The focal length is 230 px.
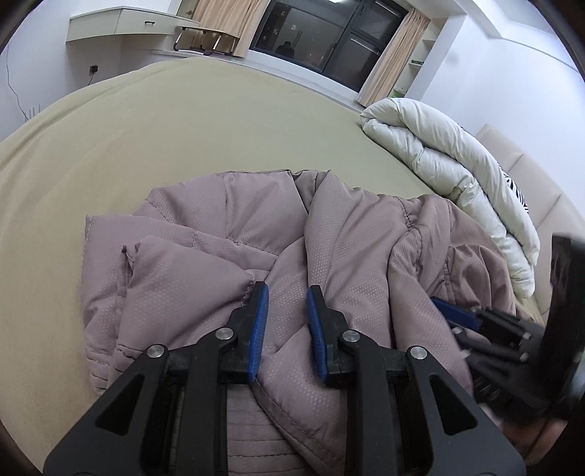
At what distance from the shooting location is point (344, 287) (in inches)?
5.61

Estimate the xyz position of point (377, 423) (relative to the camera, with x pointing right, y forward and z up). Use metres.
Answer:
(0.023, 0.040, -0.048)

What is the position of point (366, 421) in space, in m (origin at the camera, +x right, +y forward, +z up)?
(0.021, 0.042, -0.049)

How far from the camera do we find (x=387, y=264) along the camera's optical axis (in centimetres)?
15.9

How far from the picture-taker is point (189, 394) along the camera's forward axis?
4.9cm

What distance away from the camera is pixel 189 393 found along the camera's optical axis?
4.9 centimetres

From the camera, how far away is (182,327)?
109 millimetres

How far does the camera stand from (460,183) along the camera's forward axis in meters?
0.604

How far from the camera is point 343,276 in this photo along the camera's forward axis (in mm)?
148

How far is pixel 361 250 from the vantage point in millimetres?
163

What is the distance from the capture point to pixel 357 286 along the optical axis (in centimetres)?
14.3

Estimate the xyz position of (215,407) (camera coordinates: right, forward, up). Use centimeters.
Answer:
(-2.1, 4.7, -4.7)
